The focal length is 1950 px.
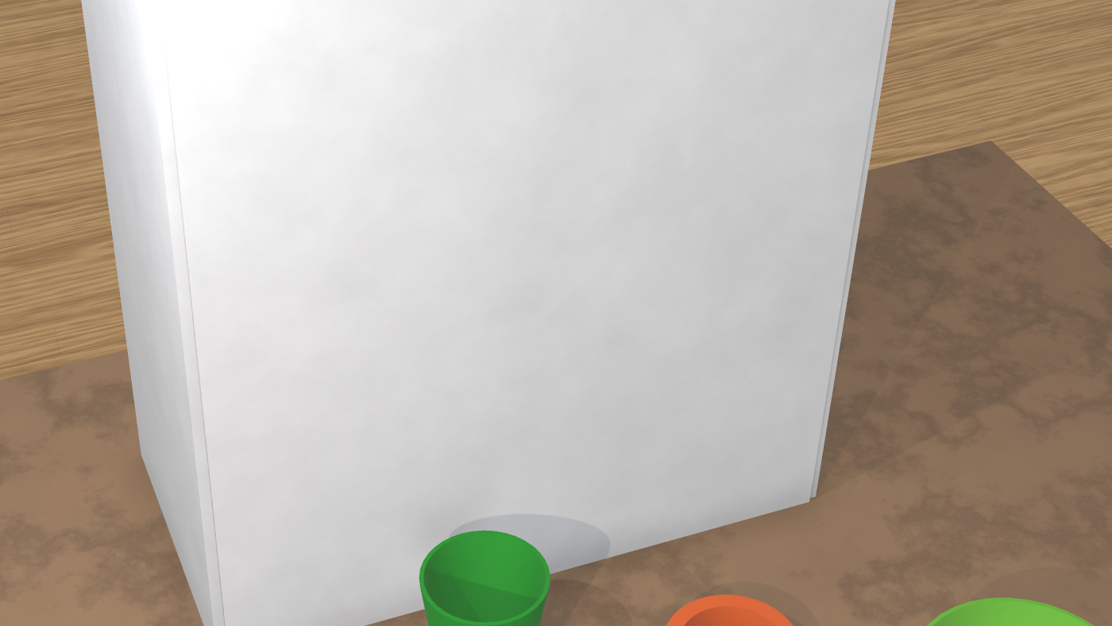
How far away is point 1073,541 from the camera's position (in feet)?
4.919

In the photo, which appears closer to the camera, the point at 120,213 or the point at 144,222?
the point at 144,222

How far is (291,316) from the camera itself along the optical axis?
1.210m

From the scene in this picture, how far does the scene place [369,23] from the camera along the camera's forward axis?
1.106 m

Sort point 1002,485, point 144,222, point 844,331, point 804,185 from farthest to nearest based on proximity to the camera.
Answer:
1. point 844,331
2. point 1002,485
3. point 804,185
4. point 144,222

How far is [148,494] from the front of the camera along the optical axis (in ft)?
4.937

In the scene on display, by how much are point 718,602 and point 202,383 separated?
420 millimetres

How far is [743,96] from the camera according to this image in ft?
4.098

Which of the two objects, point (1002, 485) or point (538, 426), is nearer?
point (538, 426)

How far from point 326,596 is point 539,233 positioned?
317 mm

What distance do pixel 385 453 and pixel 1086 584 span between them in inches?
21.52

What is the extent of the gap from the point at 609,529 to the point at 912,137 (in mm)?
2110

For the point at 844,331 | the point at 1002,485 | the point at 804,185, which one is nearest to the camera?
the point at 804,185

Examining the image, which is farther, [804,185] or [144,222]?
[804,185]

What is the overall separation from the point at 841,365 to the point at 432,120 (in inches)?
23.92

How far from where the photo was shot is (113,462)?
1532 mm

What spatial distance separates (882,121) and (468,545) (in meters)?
2.259

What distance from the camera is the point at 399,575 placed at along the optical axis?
4.558 feet

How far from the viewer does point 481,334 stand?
4.207 ft

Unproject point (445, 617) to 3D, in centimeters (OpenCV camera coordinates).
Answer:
(-7.3, 20.1, 128.6)

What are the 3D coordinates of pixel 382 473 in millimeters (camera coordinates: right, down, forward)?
(-118, 109, 1322)

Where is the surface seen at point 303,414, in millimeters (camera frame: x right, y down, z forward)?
(-164, 66, 1262)

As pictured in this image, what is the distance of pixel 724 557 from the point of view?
1.473 meters
